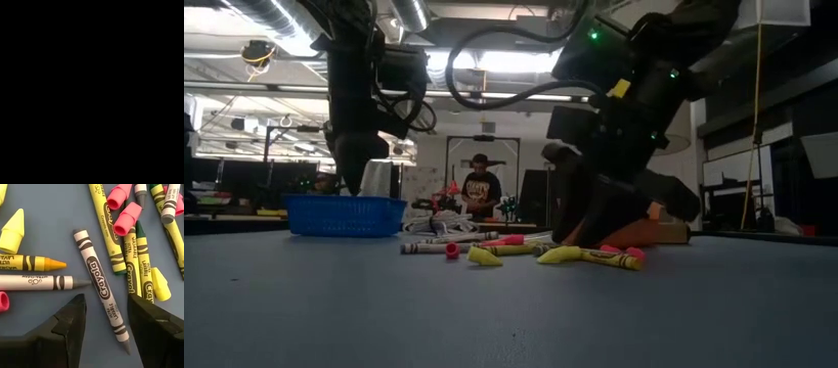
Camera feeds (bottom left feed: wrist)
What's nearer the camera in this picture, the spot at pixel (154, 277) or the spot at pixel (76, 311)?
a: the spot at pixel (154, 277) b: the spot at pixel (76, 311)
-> b
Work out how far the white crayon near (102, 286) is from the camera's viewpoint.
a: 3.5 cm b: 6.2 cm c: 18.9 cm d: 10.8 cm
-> d
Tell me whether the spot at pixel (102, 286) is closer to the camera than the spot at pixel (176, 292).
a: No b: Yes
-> b
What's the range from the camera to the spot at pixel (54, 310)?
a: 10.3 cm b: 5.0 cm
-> a
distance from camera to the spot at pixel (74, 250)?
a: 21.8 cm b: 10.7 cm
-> b
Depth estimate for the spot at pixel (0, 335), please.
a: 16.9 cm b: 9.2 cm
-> b
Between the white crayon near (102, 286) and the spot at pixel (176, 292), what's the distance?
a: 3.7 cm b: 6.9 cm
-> b
